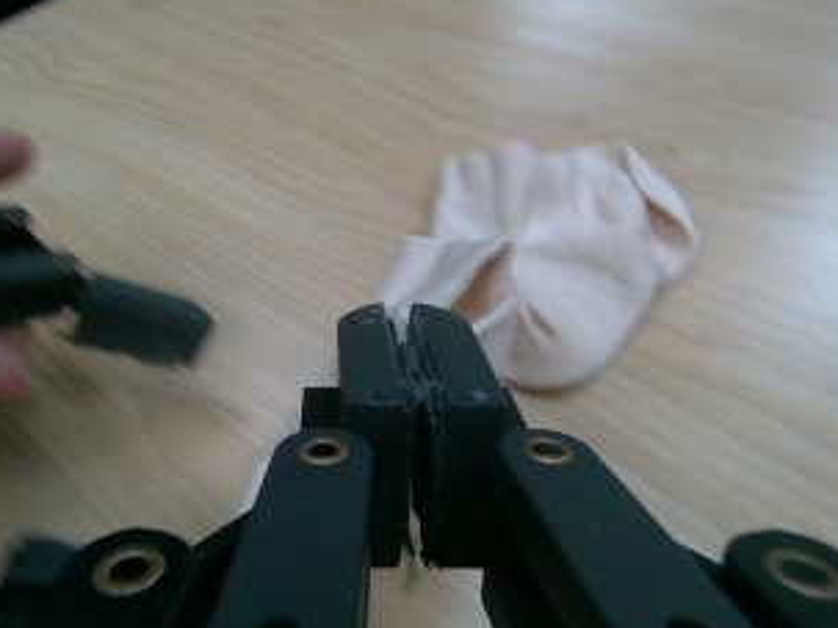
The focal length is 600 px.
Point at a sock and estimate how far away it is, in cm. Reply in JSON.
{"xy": [568, 269], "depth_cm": 21.0}
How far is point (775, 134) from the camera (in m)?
0.261
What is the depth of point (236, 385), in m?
0.206
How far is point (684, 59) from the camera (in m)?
0.305
